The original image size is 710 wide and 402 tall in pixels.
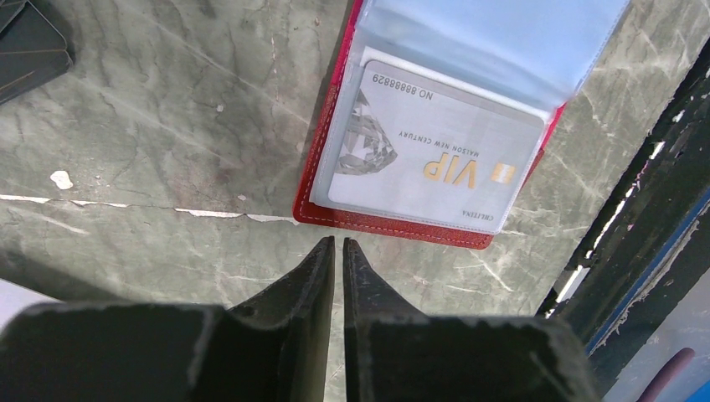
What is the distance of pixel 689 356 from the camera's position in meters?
0.276

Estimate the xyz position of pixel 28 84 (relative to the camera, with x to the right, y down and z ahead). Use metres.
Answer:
(-0.096, -0.035, 0.105)

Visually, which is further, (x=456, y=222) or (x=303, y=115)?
(x=456, y=222)

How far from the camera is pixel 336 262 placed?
0.175 meters

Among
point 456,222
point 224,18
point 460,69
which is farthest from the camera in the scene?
point 456,222

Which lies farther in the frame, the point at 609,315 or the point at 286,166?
the point at 609,315

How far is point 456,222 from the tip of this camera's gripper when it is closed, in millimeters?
55

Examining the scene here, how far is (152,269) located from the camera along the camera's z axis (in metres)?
0.152

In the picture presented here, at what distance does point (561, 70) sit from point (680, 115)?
9.4 centimetres

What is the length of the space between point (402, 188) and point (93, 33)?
0.378 feet

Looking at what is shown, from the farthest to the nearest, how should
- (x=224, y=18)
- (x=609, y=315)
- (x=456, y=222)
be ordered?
(x=609, y=315), (x=456, y=222), (x=224, y=18)

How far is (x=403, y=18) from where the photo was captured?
12.1cm

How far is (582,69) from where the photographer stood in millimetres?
142

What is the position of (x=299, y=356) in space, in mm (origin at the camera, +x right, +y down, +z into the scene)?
(-9, 26, 62)

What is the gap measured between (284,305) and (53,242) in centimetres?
11.4

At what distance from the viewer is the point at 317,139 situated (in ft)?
0.454

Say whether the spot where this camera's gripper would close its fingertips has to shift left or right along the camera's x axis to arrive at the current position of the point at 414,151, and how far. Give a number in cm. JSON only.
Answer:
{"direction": "right", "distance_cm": 3.0}

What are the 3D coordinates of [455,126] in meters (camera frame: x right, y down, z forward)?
(0.041, -0.030, 0.144)

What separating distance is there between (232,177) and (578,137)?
0.527ft

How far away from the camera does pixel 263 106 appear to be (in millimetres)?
130

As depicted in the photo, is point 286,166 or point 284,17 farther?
point 286,166

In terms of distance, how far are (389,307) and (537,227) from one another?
5.95 inches

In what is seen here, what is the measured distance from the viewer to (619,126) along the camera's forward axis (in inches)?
6.95

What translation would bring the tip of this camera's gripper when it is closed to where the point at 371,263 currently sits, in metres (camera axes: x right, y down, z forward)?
(0.015, 0.013, 0.031)

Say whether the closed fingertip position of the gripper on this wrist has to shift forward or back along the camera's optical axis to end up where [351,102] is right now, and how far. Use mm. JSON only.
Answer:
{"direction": "back", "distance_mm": 20}

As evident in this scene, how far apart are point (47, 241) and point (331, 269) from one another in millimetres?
108

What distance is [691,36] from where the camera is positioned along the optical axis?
0.161m
